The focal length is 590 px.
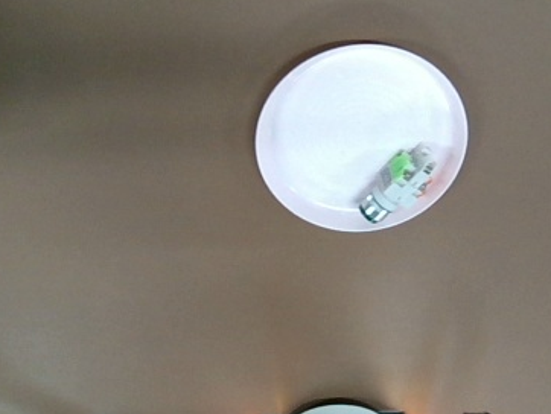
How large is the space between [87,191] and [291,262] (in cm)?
21.0

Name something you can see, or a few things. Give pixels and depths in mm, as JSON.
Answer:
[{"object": "pink plate", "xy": [334, 127], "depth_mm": 514}]

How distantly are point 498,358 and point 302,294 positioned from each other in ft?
0.851

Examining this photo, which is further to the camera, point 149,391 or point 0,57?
point 149,391

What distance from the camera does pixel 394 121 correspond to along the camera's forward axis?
510 millimetres

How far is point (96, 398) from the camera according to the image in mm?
746

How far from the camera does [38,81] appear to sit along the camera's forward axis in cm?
50.8

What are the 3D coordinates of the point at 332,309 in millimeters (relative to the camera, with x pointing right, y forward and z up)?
(64, 647, -113)

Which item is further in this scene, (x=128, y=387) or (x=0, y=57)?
(x=128, y=387)

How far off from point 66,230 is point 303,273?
24.0cm

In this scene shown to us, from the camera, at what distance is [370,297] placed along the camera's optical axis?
0.635 meters

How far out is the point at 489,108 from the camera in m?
0.504

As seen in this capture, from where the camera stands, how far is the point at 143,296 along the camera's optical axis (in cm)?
64.4

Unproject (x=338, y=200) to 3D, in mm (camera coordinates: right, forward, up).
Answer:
(61, 556, 6)

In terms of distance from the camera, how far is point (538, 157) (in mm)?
529

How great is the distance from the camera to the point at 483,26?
46.3cm

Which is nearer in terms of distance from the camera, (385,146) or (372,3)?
(372,3)

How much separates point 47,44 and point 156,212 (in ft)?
0.579
